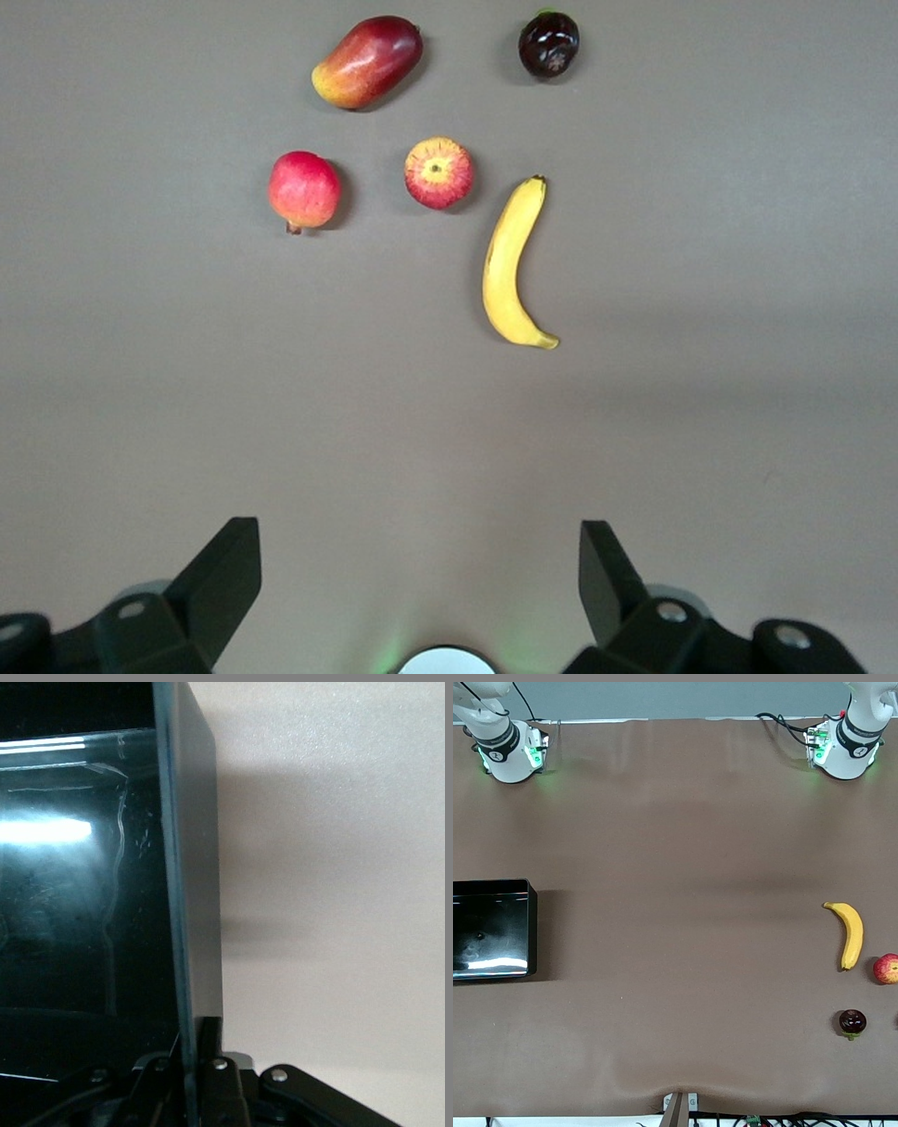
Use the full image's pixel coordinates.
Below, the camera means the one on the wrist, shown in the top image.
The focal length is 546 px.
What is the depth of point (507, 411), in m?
0.662
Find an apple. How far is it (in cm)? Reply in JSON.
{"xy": [438, 172], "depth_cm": 55.4}
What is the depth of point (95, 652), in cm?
9.7
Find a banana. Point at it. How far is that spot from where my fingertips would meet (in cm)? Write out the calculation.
Where the fingertips would meet: at (419, 548), depth ≈ 16.4 cm
Banana: at (512, 262), depth ≈ 59.2 cm
Ahead = object depth - fingertip depth = 59.2 - 16.4 = 42.8 cm
Right of the fingertips ≈ 7.5 cm
Down from the fingertips ≈ -15.0 cm
Straight-line distance = sqrt(ahead^2 + right^2 + down^2) = sqrt(42.8^2 + 7.5^2 + (-15.0)^2) = 46.0 cm
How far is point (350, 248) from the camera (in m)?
0.637
